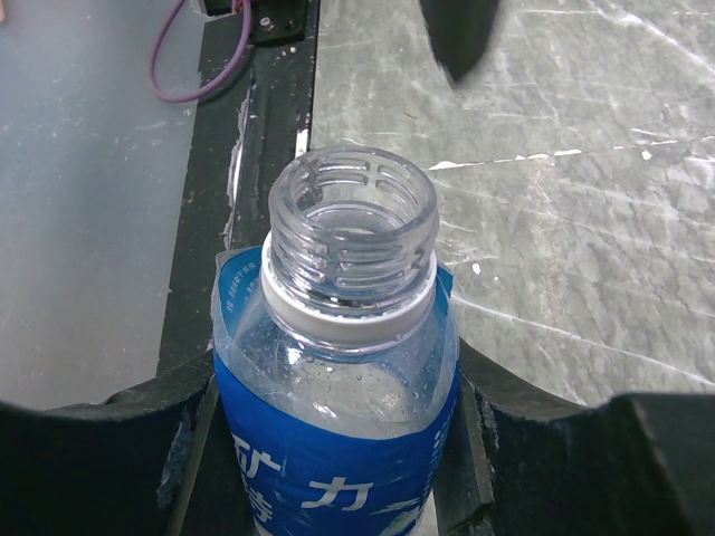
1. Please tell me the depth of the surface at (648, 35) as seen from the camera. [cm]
33.2 cm
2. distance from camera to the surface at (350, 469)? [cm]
7.5 cm
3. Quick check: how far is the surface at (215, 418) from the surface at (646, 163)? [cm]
33.0 cm
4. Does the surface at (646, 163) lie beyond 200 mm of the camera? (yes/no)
yes
